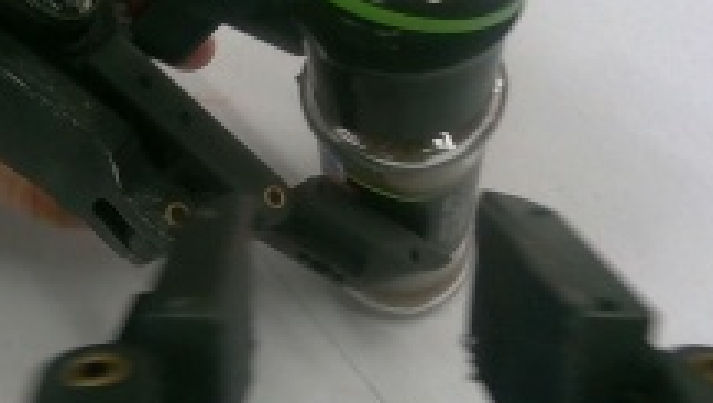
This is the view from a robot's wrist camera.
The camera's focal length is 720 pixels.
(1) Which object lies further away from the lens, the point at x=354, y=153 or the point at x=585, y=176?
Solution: The point at x=585, y=176
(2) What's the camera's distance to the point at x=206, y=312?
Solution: 2.8 inches
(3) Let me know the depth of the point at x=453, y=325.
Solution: 8.0 inches
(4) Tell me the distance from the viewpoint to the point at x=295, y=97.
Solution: 9.8 inches
